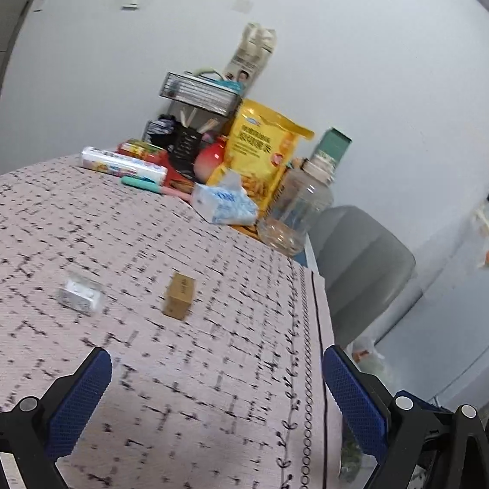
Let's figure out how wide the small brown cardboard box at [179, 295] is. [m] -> Best guess: 0.031 m.
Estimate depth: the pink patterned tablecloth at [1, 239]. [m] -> The pink patterned tablecloth at [1, 239] sits about 0.263 m away.
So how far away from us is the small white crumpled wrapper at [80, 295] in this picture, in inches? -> 9.6 in or so.
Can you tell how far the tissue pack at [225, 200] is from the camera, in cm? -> I'd say 52.6 cm.
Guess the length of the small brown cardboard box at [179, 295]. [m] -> That's around 0.053 m.
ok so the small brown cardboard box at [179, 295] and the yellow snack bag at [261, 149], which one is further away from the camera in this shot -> the yellow snack bag
